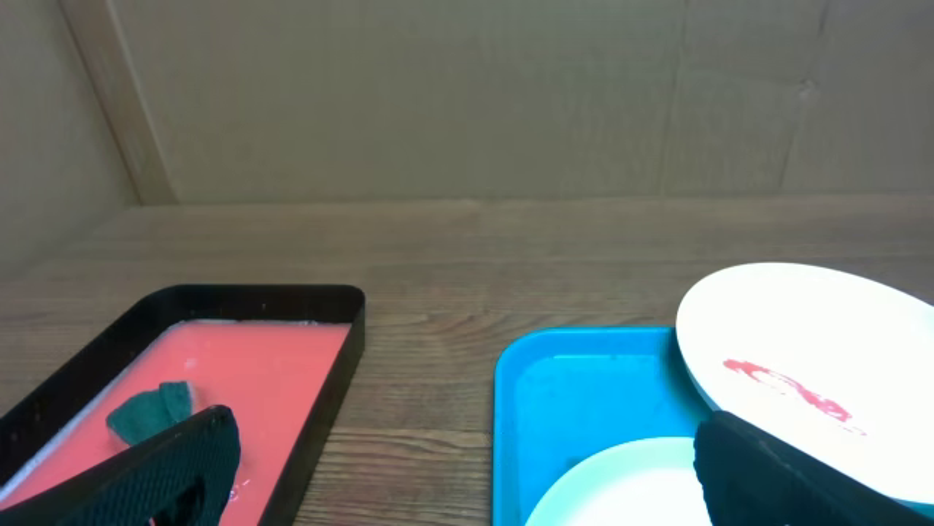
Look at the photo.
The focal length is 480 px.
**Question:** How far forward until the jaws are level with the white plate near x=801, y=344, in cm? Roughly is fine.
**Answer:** 20 cm

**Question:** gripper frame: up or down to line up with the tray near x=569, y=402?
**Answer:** down

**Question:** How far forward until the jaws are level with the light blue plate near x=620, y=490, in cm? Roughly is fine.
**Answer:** 10 cm

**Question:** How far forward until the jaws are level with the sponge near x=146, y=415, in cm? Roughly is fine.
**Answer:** 15 cm

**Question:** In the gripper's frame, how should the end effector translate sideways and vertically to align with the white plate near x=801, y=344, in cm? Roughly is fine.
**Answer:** right by 23 cm, then down by 12 cm

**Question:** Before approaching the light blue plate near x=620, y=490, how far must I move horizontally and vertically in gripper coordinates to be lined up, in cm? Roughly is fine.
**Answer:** right by 8 cm, then down by 14 cm

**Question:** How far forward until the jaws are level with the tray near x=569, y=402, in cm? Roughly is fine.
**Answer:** 17 cm

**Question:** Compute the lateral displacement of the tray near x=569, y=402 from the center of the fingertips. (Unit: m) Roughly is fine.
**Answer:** right by 0.07 m

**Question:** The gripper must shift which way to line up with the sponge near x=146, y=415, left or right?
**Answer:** left

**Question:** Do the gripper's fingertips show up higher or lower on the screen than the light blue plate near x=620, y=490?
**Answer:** higher

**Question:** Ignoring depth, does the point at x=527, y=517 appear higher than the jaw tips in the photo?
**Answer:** no

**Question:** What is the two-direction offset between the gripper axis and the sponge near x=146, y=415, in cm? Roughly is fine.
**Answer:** left by 20 cm, then down by 14 cm

